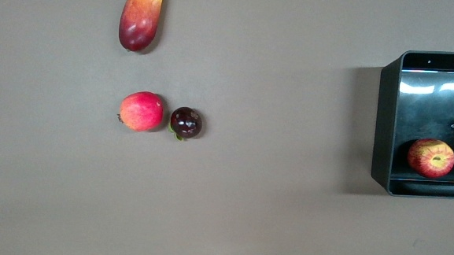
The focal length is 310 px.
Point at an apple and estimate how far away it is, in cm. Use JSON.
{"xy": [430, 158], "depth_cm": 54.8}
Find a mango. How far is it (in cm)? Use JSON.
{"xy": [141, 17], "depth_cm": 54.5}
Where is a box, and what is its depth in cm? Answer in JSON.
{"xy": [385, 126], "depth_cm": 54.8}
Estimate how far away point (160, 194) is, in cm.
64.9
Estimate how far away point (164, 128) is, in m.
0.626
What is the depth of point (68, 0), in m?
0.597
